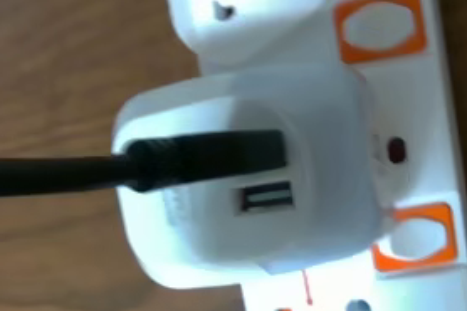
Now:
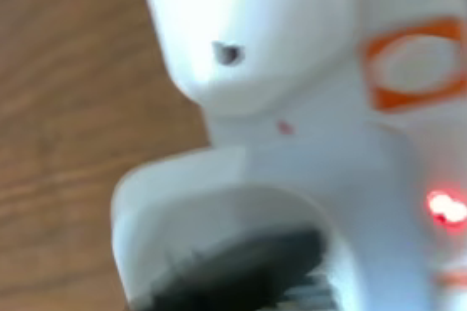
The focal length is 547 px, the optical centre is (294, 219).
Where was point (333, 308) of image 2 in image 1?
[289, 202]
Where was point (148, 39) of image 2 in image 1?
[157, 8]
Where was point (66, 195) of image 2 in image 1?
[70, 146]
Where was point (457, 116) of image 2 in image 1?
[409, 72]
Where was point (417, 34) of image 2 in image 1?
[381, 1]
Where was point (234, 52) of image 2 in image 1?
[229, 11]
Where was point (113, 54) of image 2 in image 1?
[125, 20]
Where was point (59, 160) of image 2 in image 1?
[67, 114]
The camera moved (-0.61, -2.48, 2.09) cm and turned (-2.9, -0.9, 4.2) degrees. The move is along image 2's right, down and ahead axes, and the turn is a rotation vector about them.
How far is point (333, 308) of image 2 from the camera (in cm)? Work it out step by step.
In image 1: (289, 202)
Lens distortion: small
Corrected for the turn = (289, 202) rotated by (2.9, 0.9, -4.2) degrees = (295, 174)
Shift in y = 174 - 308 = -134 px
Pixels from centre = 174 - 219 = -45 px
Depth = (focal length × move down - pixels from centre × move ahead) / shift = (547 × (-2.48) - (-45) × 2.09) / (-134) = (-1356.56 - (-94.05)) / (-134) = -1262.51 / (-134) = 9.4 cm
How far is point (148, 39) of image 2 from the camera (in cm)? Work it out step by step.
In image 1: (157, 8)
Lens distortion: small
Corrected for the turn = (157, 8) rotated by (2.9, 0.9, -4.2) degrees = (147, -13)
Shift in y = -13 - 39 = -52 px
Pixels from centre = -13 - 219 = -232 px
Depth = (focal length × move down - pixels from centre × move ahead) / shift = (547 × (-2.48) - (-232) × 2.09) / (-52) = (-1356.56 - (-484.88)) / (-52) = -871.68 / (-52) = 16.8 cm
